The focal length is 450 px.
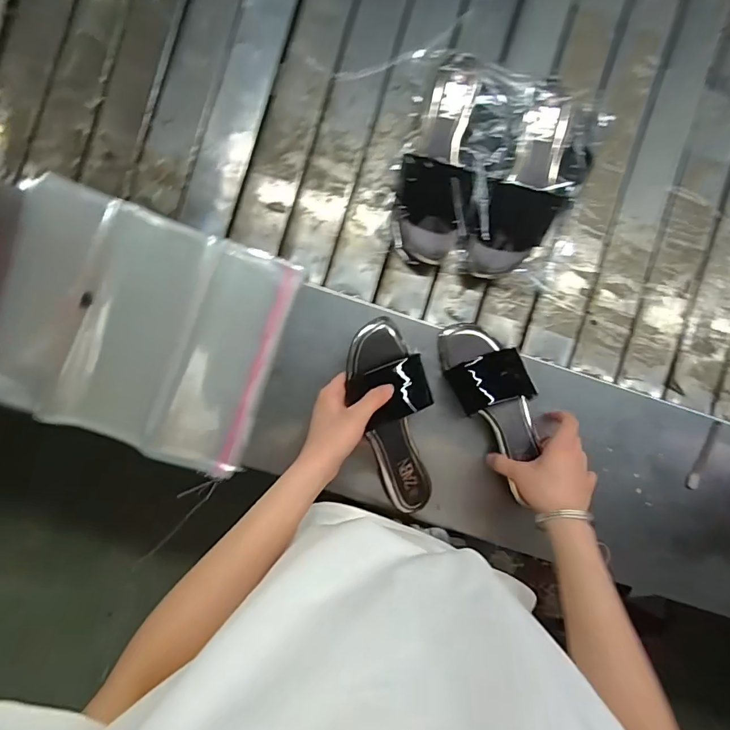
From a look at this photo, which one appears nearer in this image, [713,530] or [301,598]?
[301,598]

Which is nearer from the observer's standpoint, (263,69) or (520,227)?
(520,227)

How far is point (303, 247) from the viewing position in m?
0.570

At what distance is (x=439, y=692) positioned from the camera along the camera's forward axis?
9.54 inches

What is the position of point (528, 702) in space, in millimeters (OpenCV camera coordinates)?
(86, 177, 237)

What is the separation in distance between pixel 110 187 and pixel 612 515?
74.0 centimetres

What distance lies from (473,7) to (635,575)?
0.731 m

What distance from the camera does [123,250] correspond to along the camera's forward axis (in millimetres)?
514

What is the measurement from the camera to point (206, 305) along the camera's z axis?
0.527 metres

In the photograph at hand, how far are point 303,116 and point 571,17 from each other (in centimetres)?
36.3

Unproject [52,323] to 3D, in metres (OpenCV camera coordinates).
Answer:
(-0.352, -0.046, 0.510)

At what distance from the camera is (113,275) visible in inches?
20.25

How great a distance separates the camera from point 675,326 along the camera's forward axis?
1.938 ft

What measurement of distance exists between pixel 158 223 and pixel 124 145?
134mm

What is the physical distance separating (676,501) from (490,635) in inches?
16.09

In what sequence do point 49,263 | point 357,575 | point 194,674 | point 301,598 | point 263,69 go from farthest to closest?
point 263,69
point 49,263
point 357,575
point 301,598
point 194,674

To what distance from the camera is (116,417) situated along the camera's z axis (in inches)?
20.92

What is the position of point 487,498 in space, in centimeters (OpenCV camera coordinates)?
(15.3, 16.6, 56.5)

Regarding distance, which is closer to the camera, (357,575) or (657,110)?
(357,575)

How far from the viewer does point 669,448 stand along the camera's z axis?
563 mm

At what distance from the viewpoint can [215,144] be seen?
0.562m

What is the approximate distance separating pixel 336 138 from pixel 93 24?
0.331m

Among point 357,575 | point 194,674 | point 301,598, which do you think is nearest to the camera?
point 194,674
